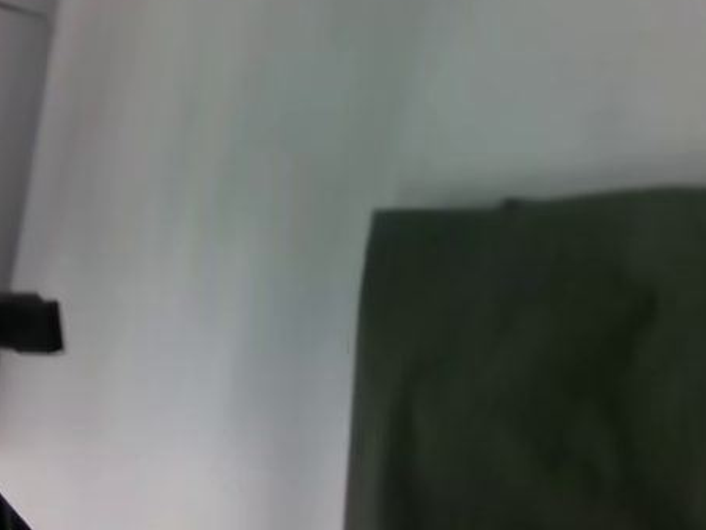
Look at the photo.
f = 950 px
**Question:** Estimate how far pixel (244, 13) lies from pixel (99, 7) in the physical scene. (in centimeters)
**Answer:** The segment joining pixel (99, 7) and pixel (244, 13) has a length of 24.0 cm.

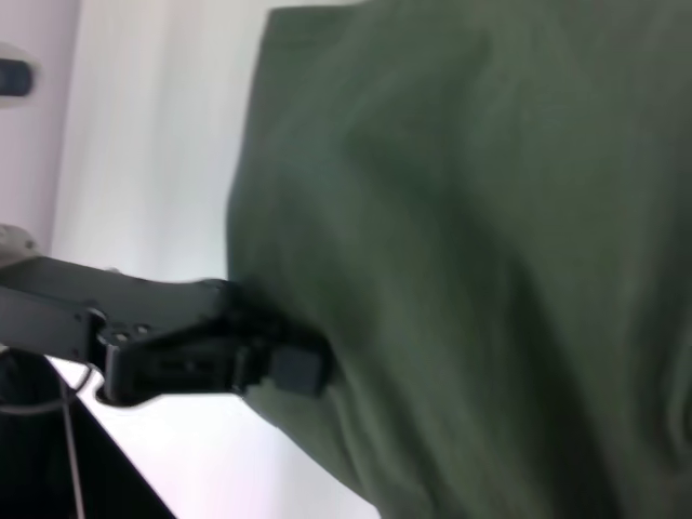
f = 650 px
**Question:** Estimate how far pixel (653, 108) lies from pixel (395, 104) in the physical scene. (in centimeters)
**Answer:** The segment joining pixel (395, 104) and pixel (653, 108) has a length of 11.5 cm.

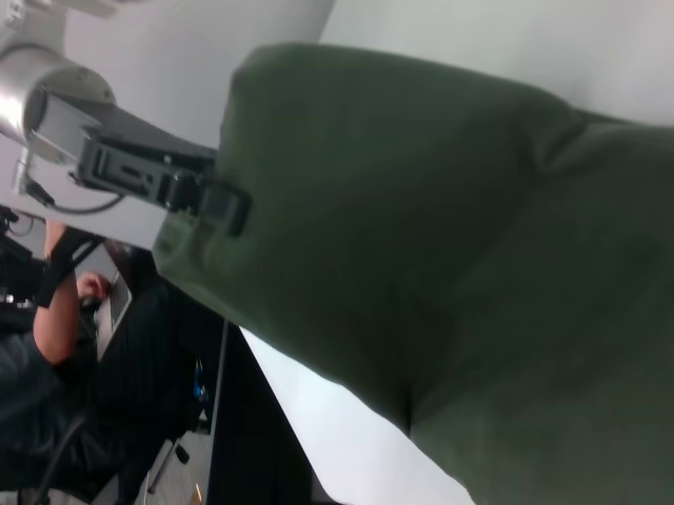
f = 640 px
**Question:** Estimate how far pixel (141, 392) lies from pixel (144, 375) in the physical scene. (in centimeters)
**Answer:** The segment joining pixel (144, 375) and pixel (141, 392) has a length of 4.9 cm.

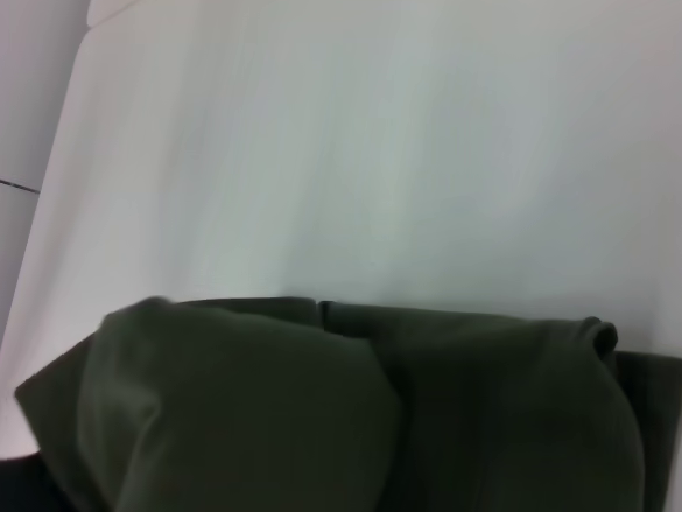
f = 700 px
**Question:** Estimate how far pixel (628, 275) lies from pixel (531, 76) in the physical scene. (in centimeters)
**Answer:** The segment joining pixel (531, 76) and pixel (628, 275) has a length of 11.2 cm.

